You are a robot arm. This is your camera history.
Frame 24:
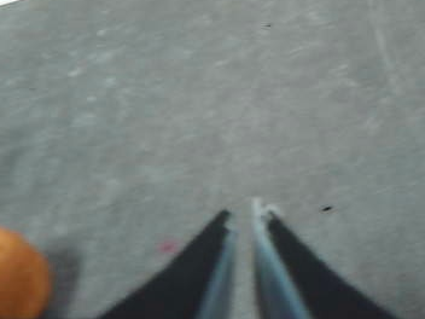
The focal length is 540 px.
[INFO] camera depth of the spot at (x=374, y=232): 27 cm
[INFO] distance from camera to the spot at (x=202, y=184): 34 cm
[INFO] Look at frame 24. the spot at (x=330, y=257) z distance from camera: 27 cm
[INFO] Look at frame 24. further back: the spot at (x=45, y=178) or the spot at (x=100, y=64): the spot at (x=100, y=64)
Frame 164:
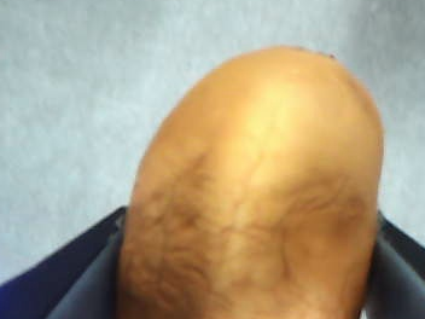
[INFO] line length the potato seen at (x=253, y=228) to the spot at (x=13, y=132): 25 cm
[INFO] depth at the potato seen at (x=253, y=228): 9 cm
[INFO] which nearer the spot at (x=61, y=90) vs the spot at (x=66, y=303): the spot at (x=66, y=303)
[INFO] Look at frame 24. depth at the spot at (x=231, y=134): 37 cm
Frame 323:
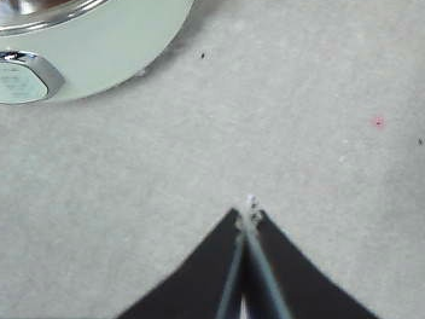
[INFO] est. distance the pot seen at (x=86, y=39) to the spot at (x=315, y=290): 30 cm
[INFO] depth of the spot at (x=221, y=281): 9 cm
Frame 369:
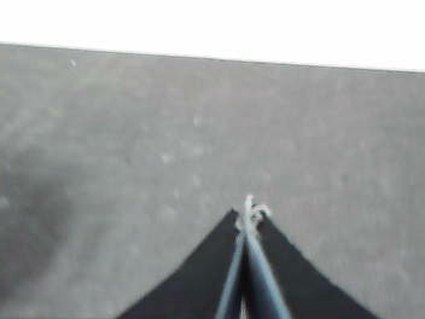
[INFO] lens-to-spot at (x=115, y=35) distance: 80 cm
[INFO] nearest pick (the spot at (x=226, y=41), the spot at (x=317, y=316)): the spot at (x=317, y=316)
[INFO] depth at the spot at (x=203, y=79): 74 cm
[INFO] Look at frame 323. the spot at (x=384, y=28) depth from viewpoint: 47 cm
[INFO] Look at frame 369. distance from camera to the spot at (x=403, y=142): 61 cm
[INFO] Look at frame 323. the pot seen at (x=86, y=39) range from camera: 36 cm
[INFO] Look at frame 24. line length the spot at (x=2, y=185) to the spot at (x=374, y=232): 26 cm
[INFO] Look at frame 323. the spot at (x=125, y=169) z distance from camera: 45 cm
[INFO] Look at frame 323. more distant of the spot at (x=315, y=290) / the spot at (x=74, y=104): the spot at (x=74, y=104)
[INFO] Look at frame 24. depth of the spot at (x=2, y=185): 40 cm
